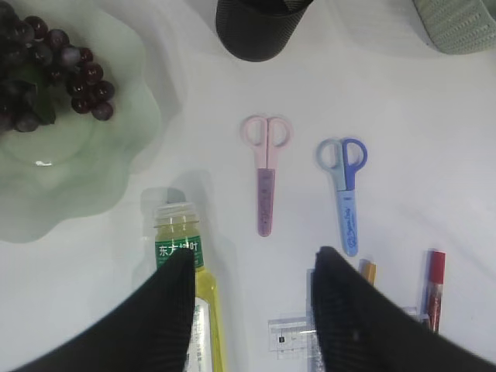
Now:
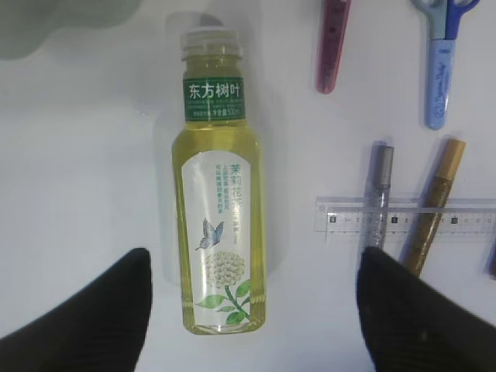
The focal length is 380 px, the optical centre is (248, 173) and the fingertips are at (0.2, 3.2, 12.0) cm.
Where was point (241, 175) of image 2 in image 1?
[201, 313]
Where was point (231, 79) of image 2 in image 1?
[190, 238]
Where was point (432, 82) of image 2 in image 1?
[343, 221]
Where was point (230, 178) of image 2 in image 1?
[192, 317]
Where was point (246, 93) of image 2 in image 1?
[203, 246]
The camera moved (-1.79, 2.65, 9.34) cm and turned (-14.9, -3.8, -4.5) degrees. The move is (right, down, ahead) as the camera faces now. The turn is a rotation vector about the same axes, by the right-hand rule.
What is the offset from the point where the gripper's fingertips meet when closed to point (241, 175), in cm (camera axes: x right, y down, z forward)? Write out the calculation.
Match in image 1: (201, 313)
Lens distortion: small
Corrected for the turn = (201, 313) rotated by (14.9, 3.8, 4.5) degrees = (222, 205)
Parallax in y = 205 − 175 = 30 px
Pixels from centre = 205 − 173 = 32 px
Depth = (focal length × move down − pixels from centre × move ahead) / parallax = (380 × 2.65 − 32 × 9.34) / 30 = (1007 − 298.88) / 30 = 708.12 / 30 = 23.6 cm
Right of the camera = (x − centre x) × depth / focal length = (241 − 248) × 23.6 / 380 = -0.4 cm
Down from the camera = (y − centre y) × depth / focal length = (175 − 173) × 23.6 / 380 = 0.1 cm
From the fingertips = (right, down, depth) − fingertips = (-0.4, 0.1, 23.6) − (0.2, 3.2, 12.0) = (-0.6, -3.1, 11.6) cm
Between the fingers? no
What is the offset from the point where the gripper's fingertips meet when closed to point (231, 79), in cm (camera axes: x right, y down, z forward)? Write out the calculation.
Match in image 1: (190, 238)
Lens distortion: small
Corrected for the turn = (190, 238) rotated by (14.9, 3.8, 4.5) degrees = (215, 135)
Parallax in y = 135 − 79 = 56 px
Pixels from centre = 135 − 173 = -38 px
Depth = (focal length × move down − pixels from centre × move ahead) / parallax = (380 × 2.65 − (-38) × 9.34) / 56 = (1007 − (-354.92)) / 56 = 1361.92 / 56 = 24.3 cm
Right of the camera = (x − centre x) × depth / focal length = (231 − 248) × 24.3 / 380 = -1.1 cm
Down from the camera = (y − centre y) × depth / focal length = (79 − 173) × 24.3 / 380 = -6.0 cm
From the fingertips = (right, down, depth) − fingertips = (-1.1, -6.0, 24.3) − (0.2, 3.2, 12.0) = (-1.3, -9.2, 12.3) cm
Between the fingers? no
